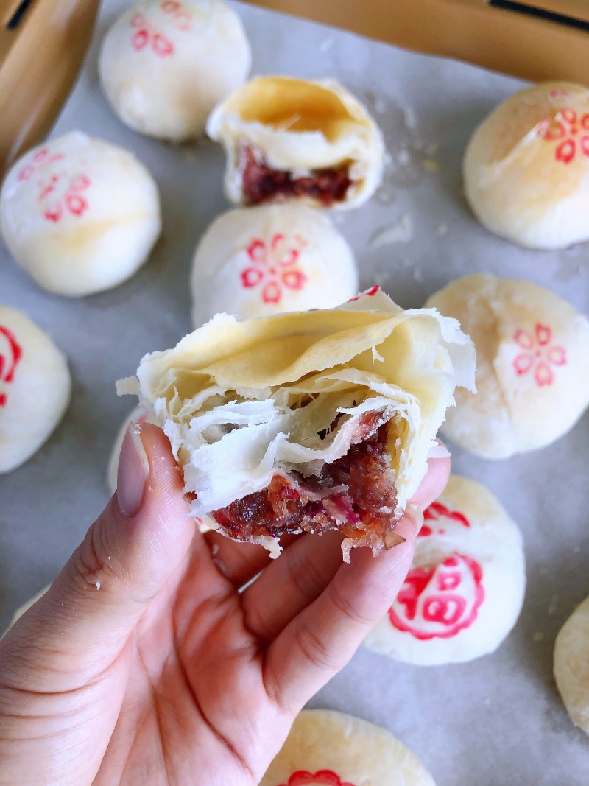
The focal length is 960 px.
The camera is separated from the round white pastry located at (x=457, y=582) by 305 millimeters.
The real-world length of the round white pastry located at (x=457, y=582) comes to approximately 59 millimeters.
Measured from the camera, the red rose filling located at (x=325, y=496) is 215 millimeters away.
